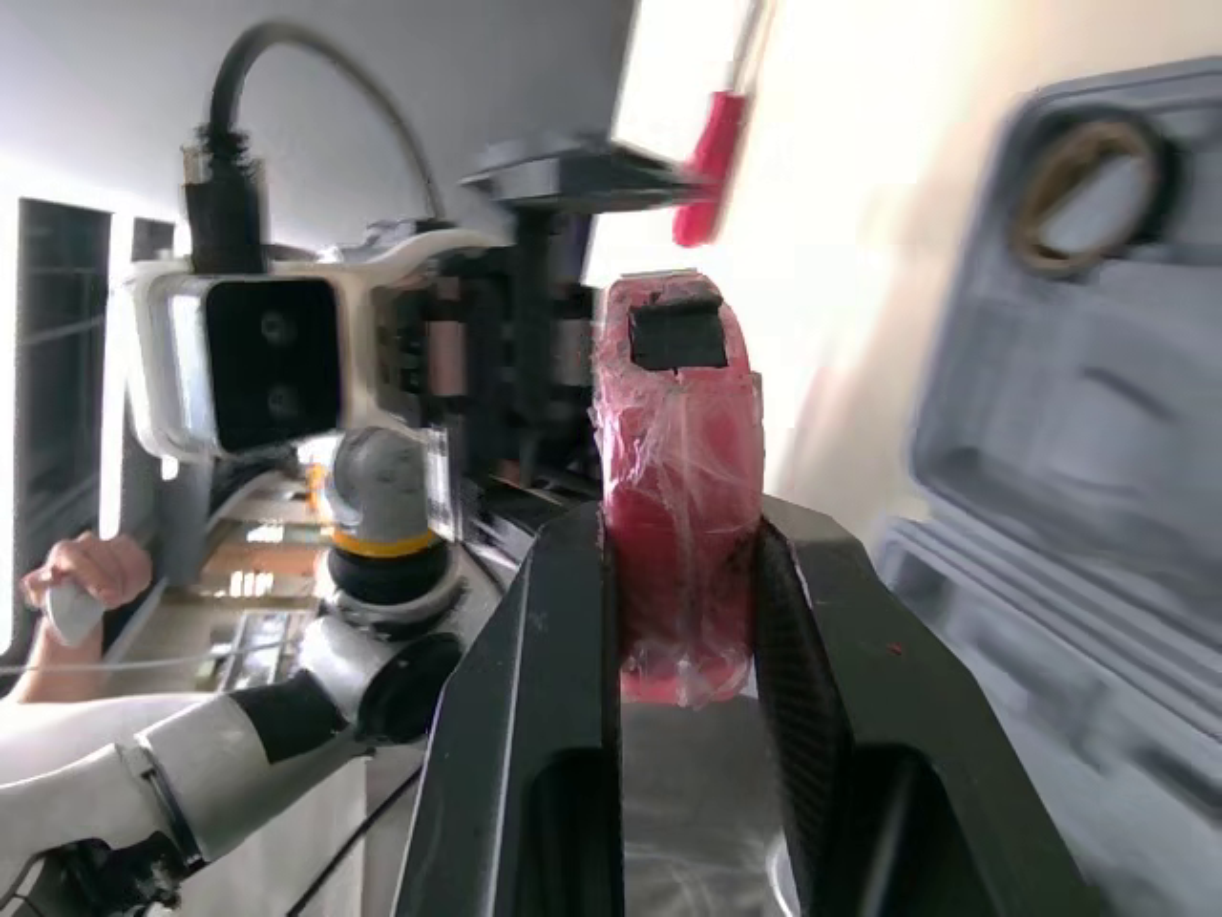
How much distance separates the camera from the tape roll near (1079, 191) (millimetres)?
200 millimeters

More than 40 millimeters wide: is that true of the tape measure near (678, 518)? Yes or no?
no

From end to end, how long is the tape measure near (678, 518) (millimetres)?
59 millimeters

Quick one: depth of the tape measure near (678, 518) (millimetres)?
83 millimeters

